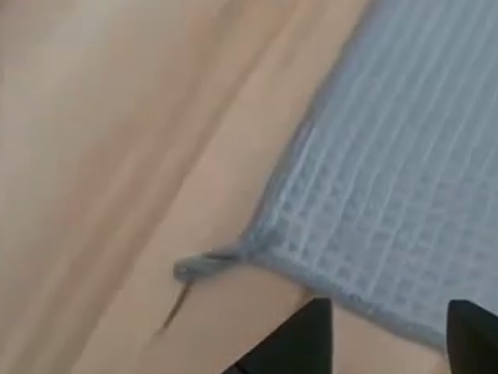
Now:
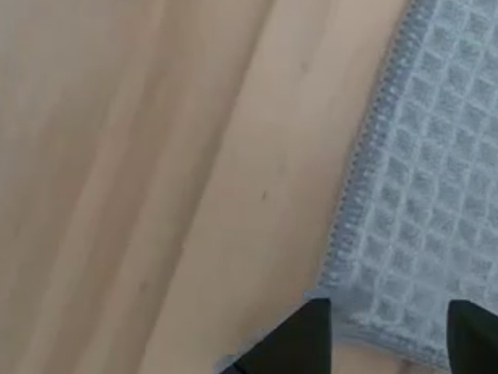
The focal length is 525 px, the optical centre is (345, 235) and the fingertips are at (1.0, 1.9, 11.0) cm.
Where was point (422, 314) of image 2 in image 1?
[315, 250]
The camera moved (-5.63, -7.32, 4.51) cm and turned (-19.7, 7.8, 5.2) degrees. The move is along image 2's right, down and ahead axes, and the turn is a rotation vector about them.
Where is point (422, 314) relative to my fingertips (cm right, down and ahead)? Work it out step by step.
Same point in image 1: (315, 250)
Lens distortion: small
With the camera's turn undone = (315, 250) rotated by (19.7, -7.8, -5.2) degrees = (231, 69)
Parallax in y = 69 - 314 = -245 px
Pixels from centre = 69 - 235 = -166 px
Depth = (focal length · move down - pixels from centre · move ahead) / parallax = (525 · (-7.32) - (-166) · 4.51) / (-245) = (-3843 - (-748.66)) / (-245) = -3094.34 / (-245) = 12.6 cm
Right of the camera = (x - centre x) · depth / focal length = (422 - 345) · 12.6 / 525 = 1.8 cm
Down from the camera = (y - centre y) · depth / focal length = (314 - 235) · 12.6 / 525 = 1.9 cm
From the fingertips = (right, down, depth) - fingertips = (1.8, 1.9, 12.6) - (1.0, 1.9, 11.0) = (0.8, 0.0, 1.6) cm
Between the fingers? no
